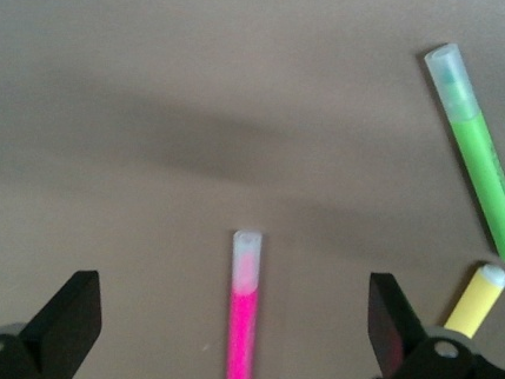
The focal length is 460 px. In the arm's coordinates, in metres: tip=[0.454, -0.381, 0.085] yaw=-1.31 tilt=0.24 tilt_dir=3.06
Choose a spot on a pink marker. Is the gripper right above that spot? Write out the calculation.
Pink marker: at (245, 270)
Spot straight below the gripper: (258, 188)
Gap right in the picture ≈ -0.008 m
Gap up in the picture ≈ -0.050 m
Picture right, in the arm's axes = (cos(yaw), sin(yaw)) = (cos(-1.31), sin(-1.31)) = (0.258, -0.966)
Picture up, in the arm's axes = (-sin(yaw), cos(yaw)) = (0.966, 0.258)
Move = gap right × picture right + gap up × picture up = -0.008 × (0.258, -0.966) + (-0.050) × (0.966, 0.258) = (-0.050, -0.005) m
New position = tip + move = (0.454, -0.381) + (-0.050, -0.005) = (0.404, -0.386) m
Length of the move = √((-0.050)² + (-0.005)²) = 0.050 m
Lined up (within 0.02 m)? 0.050 ≥ 0.02, so no
